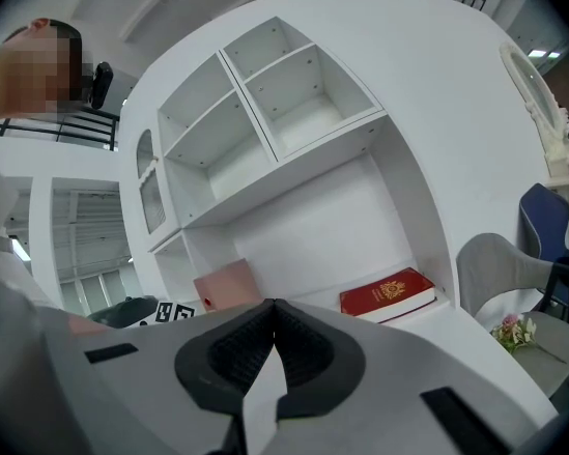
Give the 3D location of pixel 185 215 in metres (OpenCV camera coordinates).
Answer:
(-0.372, -0.046, 0.517)

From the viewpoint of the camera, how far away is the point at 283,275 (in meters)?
0.655

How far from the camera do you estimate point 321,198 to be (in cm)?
58.2

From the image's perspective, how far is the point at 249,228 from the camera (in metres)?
0.689

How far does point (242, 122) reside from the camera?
21.24 inches

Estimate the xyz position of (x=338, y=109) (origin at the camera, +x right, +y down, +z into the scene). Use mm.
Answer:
(216, -458, 504)

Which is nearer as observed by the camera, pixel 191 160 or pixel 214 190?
pixel 191 160

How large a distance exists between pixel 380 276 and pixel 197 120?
34.32 inches

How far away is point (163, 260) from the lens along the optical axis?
0.602 m

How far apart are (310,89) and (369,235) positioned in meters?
0.608

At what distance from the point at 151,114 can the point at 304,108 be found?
74.9 cm

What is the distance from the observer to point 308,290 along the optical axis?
62.4cm

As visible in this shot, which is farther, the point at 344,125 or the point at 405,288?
the point at 405,288

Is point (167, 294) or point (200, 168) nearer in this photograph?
point (167, 294)

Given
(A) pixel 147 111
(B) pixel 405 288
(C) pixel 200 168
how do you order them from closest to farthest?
(B) pixel 405 288 → (C) pixel 200 168 → (A) pixel 147 111

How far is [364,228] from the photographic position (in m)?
0.541

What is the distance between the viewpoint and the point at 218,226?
67.1cm

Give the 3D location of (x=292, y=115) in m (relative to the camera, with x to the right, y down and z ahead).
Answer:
(0.040, -0.473, 0.571)

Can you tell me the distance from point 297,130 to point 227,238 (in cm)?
57.1

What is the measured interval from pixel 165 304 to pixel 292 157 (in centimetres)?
48.0

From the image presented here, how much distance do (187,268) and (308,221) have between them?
0.652m

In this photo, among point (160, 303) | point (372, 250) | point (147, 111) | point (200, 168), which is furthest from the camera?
point (147, 111)

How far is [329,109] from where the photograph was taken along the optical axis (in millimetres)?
526
